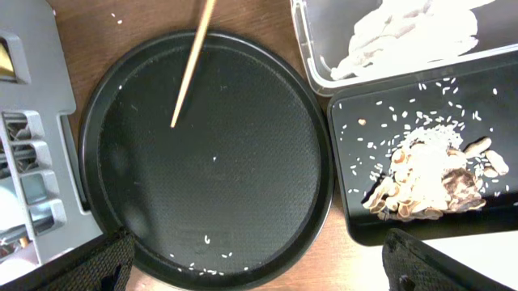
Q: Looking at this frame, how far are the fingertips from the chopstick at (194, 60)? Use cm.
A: 31.1
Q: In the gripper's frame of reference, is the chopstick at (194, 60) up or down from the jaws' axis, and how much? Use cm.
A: 2.8 up
